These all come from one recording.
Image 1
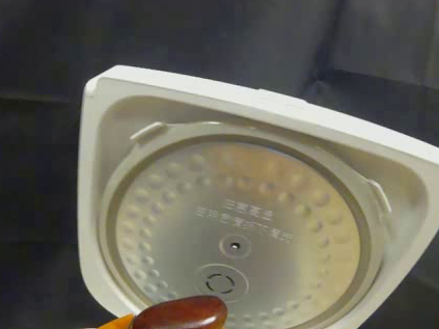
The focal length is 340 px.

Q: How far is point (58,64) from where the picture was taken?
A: 67.2 cm
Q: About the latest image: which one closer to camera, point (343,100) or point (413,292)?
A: point (413,292)
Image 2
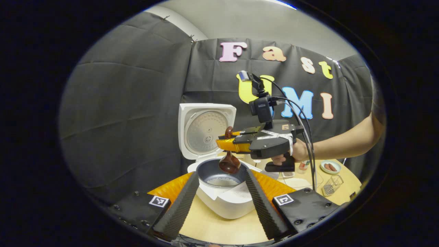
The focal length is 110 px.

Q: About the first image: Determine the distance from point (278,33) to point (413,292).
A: 67.5 cm
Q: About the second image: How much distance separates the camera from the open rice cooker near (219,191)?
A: 26.9 cm
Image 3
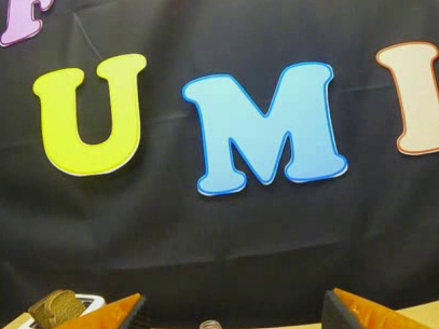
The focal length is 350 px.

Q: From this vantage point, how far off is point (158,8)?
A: 86.2 cm
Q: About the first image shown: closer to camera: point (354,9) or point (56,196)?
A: point (354,9)
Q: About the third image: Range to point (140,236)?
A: 87.3 cm
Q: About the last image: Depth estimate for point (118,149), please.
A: 87.1 cm
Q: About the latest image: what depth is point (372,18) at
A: 77.3 cm
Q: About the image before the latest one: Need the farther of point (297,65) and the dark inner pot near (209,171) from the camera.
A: point (297,65)
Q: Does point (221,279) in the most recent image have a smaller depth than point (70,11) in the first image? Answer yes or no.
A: no
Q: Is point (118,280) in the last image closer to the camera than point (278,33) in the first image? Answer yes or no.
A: no
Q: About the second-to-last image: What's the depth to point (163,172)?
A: 78.1 cm
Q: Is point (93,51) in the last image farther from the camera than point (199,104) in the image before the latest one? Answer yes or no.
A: yes
